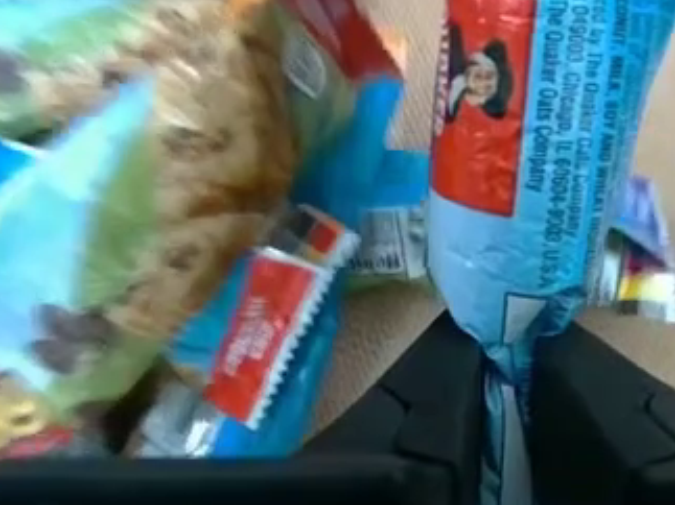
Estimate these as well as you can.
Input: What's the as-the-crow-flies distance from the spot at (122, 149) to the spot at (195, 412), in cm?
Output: 5.4 centimeters
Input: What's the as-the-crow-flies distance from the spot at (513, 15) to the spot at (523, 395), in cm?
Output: 4.8 centimeters
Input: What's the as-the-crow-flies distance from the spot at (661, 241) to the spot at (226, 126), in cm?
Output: 8.8 centimeters
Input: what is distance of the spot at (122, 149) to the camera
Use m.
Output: 0.105 meters
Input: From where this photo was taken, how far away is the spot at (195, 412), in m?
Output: 0.134 meters
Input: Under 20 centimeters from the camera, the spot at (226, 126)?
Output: yep
